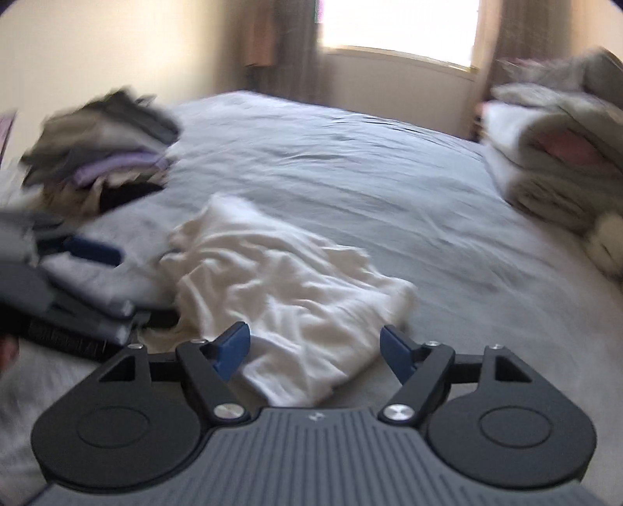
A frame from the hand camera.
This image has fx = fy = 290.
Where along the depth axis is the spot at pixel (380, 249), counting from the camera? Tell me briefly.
Roughly 31.2 cm from the viewpoint.
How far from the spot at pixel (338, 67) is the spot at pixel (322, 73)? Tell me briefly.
The distance is about 14.7 cm.
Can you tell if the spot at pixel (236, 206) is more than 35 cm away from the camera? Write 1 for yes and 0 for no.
0
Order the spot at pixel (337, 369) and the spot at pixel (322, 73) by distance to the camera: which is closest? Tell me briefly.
The spot at pixel (337, 369), it seems.
